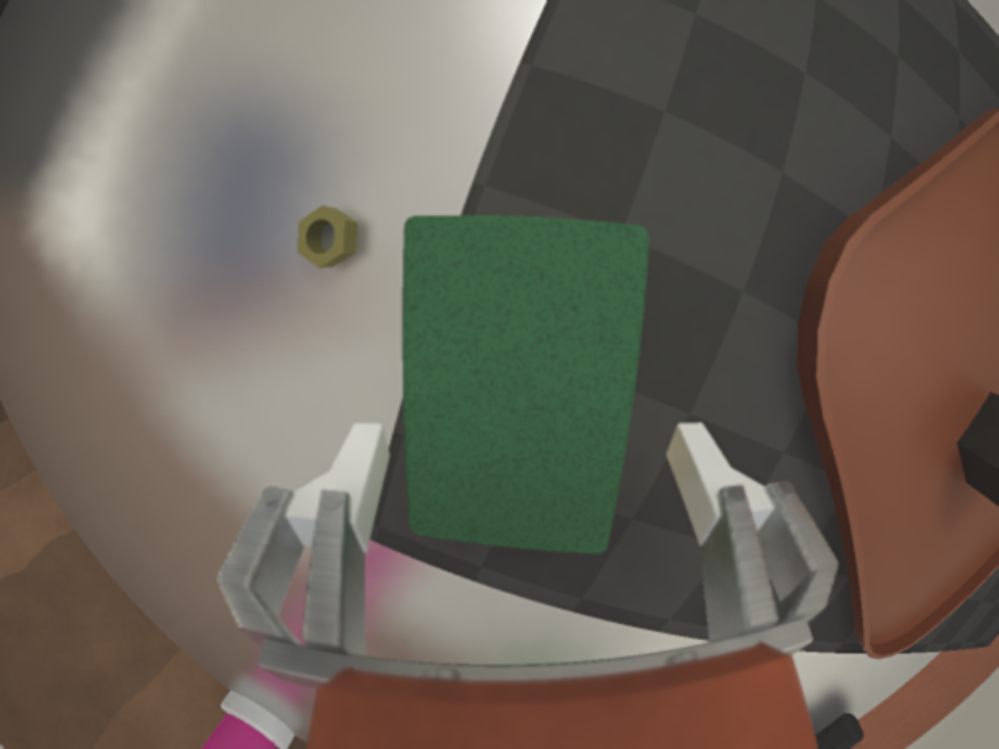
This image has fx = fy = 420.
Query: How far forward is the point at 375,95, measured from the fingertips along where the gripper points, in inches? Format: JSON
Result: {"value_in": 3.3}
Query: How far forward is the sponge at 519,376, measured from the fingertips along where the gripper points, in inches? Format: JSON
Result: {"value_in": 0.3}
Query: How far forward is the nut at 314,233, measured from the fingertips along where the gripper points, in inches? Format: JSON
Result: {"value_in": 2.5}
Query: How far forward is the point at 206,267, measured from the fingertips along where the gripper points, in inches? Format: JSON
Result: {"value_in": 2.9}
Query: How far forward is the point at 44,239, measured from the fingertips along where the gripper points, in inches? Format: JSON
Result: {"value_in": 4.5}
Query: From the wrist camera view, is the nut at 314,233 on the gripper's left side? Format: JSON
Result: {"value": true}
